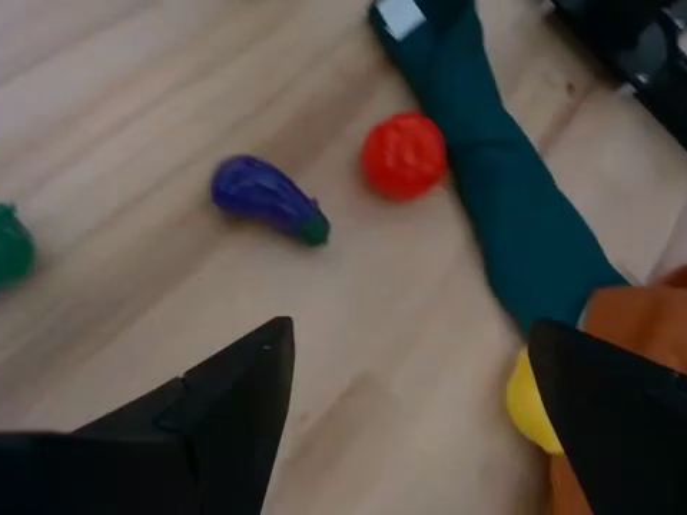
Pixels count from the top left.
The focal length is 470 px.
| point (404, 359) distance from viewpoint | 28.9 centimeters |
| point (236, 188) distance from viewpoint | 25.9 centimeters |
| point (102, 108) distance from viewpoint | 27.9 centimeters |
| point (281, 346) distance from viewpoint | 9.3 centimeters |
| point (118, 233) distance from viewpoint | 26.1 centimeters |
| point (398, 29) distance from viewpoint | 33.7 centimeters |
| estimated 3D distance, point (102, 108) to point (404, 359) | 23.5 centimeters |
